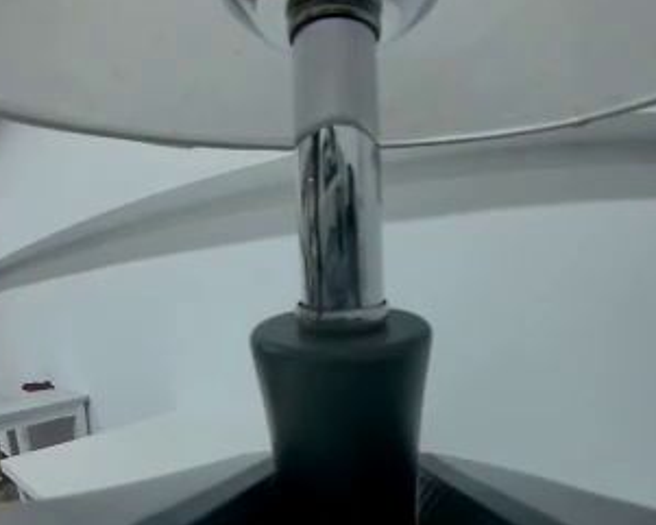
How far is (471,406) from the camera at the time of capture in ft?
2.21

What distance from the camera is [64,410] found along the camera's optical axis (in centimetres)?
112.5

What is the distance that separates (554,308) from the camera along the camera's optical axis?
2.075 ft

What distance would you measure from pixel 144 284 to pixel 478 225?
1129 millimetres

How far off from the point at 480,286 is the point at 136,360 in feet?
3.94

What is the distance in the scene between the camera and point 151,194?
0.98 meters

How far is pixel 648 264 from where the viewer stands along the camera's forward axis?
55.6 cm

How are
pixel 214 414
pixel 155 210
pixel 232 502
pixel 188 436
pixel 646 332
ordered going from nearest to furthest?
pixel 232 502, pixel 646 332, pixel 188 436, pixel 214 414, pixel 155 210

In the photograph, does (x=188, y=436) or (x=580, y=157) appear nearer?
(x=580, y=157)

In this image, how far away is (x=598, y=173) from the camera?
2.043 feet

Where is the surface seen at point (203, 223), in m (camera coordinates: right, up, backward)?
(-0.409, 0.132, -1.063)

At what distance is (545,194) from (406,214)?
33.6cm

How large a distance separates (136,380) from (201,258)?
0.56 metres

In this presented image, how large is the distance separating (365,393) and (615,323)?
81.9 centimetres

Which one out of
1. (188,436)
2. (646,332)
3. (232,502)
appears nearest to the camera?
(232,502)

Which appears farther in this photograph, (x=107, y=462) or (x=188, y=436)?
(x=188, y=436)

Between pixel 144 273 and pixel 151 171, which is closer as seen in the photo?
pixel 151 171

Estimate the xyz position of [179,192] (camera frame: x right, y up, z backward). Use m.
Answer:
(-0.456, 0.218, -0.977)

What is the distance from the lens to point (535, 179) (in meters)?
0.68

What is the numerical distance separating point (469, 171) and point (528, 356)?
45.8cm

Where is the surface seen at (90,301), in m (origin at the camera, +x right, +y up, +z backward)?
(-1.051, -0.154, -1.295)

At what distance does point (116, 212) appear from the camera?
1095 millimetres

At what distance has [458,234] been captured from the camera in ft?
2.42
